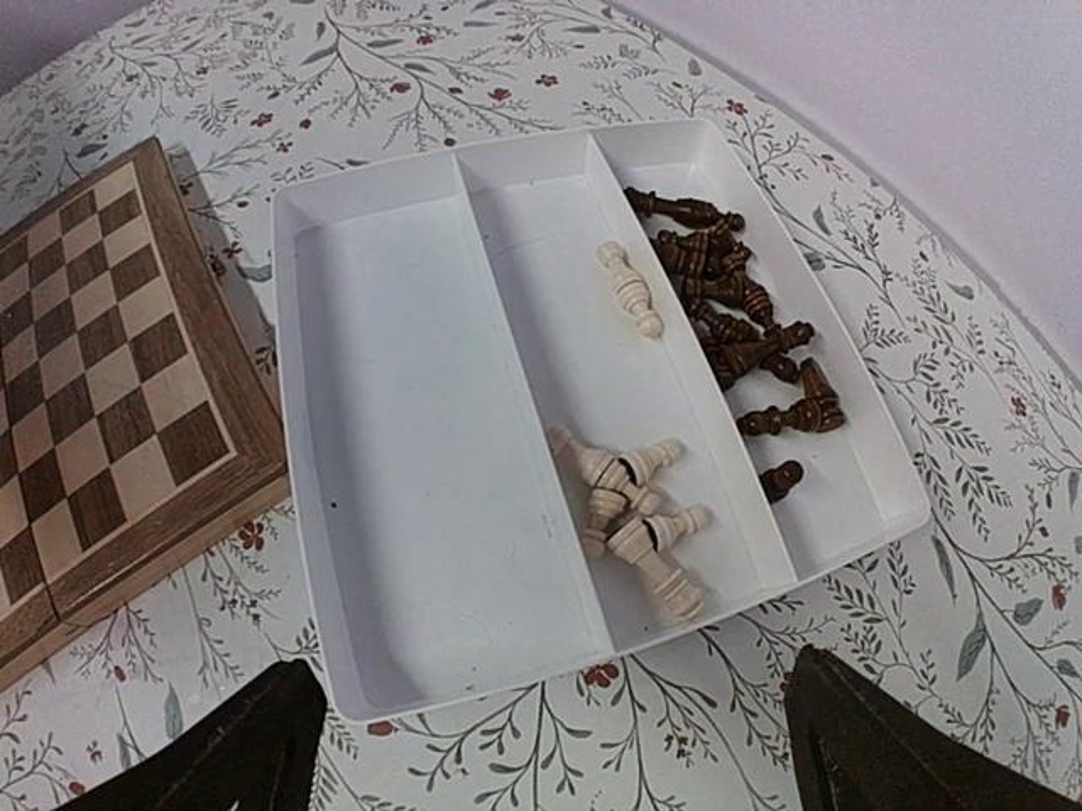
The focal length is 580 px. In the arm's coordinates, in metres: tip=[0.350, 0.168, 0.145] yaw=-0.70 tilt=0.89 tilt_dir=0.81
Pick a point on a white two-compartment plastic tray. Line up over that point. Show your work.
White two-compartment plastic tray: at (452, 325)
Spot straight below the gripper: (526, 677)
Gap right in the image ≈ -0.036 m
Gap up in the image ≈ 0.165 m
Image right, in the arm's axes = (cos(yaw), sin(yaw)) = (cos(-0.70), sin(-0.70)) = (0.765, -0.644)
Image up, in the arm's axes = (-sin(yaw), cos(yaw)) = (0.644, 0.765)
Move = gap right · image right + gap up · image up = -0.036 · (0.765, -0.644) + 0.165 · (0.644, 0.765) = (0.079, 0.149) m
New position = tip + move = (0.350, 0.168) + (0.079, 0.149) = (0.429, 0.317) m
Length of the move = √(0.079² + 0.149²) = 0.169 m
Lined up already (within 0.02 m)? 0.169 ≥ 0.02, so no
